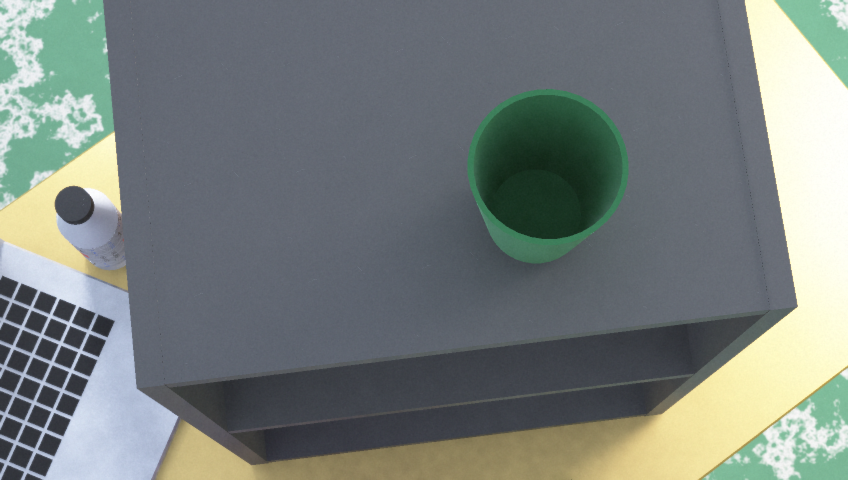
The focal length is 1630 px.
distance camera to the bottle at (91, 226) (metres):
1.4
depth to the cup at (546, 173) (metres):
0.9
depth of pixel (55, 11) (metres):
2.5
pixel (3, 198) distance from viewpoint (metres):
2.5
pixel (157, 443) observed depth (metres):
1.4
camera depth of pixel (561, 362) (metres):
1.2
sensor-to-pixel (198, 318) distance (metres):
0.9
